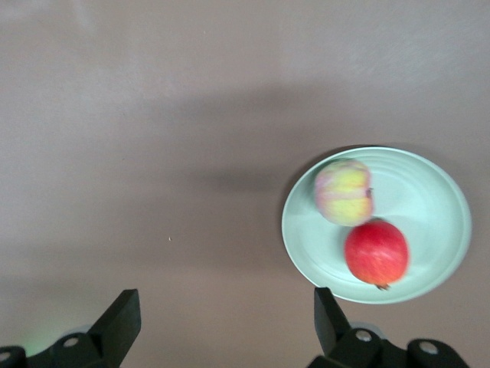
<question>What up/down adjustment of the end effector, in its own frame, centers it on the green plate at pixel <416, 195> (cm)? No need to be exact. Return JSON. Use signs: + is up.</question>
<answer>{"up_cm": 2}</answer>
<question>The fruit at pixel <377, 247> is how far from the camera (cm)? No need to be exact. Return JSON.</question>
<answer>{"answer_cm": 35}</answer>
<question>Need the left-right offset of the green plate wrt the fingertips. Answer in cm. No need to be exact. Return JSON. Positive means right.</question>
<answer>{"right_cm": 22}</answer>
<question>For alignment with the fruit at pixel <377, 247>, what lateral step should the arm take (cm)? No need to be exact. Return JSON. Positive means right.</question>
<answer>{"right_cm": 17}</answer>
